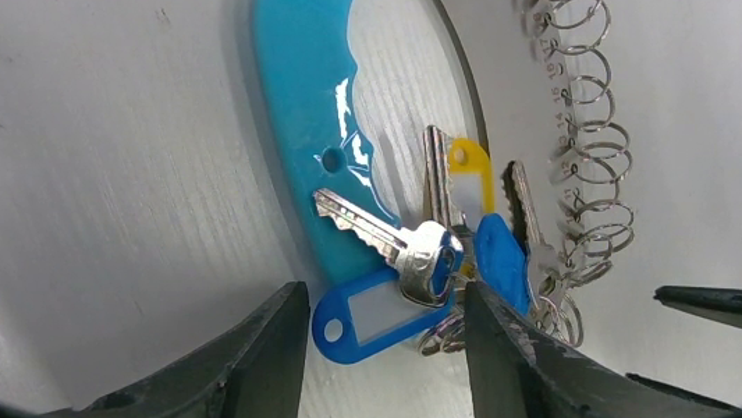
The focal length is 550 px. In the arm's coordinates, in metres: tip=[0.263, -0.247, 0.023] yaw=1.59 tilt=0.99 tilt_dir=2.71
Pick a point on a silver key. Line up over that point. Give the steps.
Silver key: at (412, 251)
Spot straight below the gripper: (371, 290)
Offset right in the image ~ 0.012 m
Offset up in the image ~ 0.011 m
Image right, in the arm's axes = (cos(yaw), sin(yaw)) = (cos(1.59), sin(1.59)) = (-0.019, 1.000)
Image up, in the arm's axes = (-sin(yaw), cos(yaw)) = (-1.000, -0.019)
Move = offset right * image right + offset up * image up = 0.012 * (-0.019, 1.000) + 0.011 * (-1.000, -0.019) = (-0.011, 0.012) m
Target = tip + move = (0.263, -0.247) + (-0.011, 0.012) = (0.252, -0.235) m
Length of the move = sqrt((-0.011)**2 + 0.012**2) = 0.016 m
Lined up to begin with (within 0.02 m)? 0.016 < 0.02, so yes
